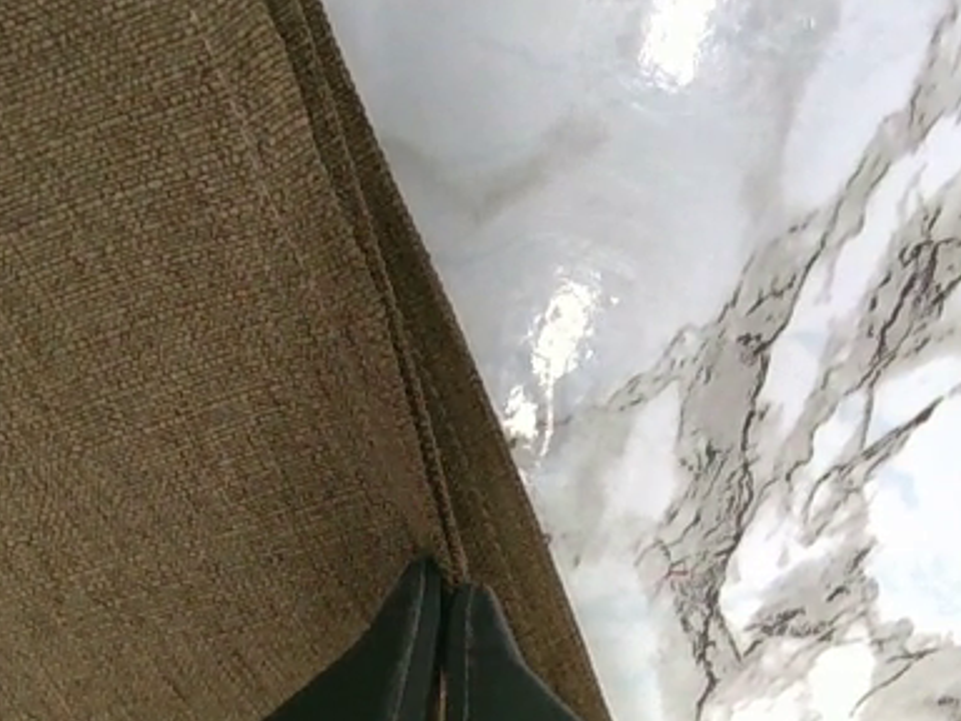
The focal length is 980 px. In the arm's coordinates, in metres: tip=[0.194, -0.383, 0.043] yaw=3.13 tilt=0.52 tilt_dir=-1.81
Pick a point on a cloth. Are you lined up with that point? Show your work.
Cloth: pixel (88, 401)
Spot straight below the gripper: (444, 536)
Error right in the image ≈ -0.050 m
Error up in the image ≈ 0.033 m
Image right, in the arm's axes = (cos(yaw), sin(yaw)) = (cos(3.13), sin(3.13)) = (-1.000, 0.012)
Image up, in the arm's axes = (-sin(yaw), cos(yaw)) = (-0.012, -1.000)
Move = error right × image right + error up × image up = -0.050 × (-1.000, 0.012) + 0.033 × (-0.012, -1.000) = (0.050, -0.034) m
Target = tip + move = (0.194, -0.383) + (0.050, -0.034) = (0.244, -0.417) m
Distance to move = √(0.050² + (-0.034)²) = 0.060 m
Lined up (within 0.02 m)? 0.060 ≥ 0.02, so no
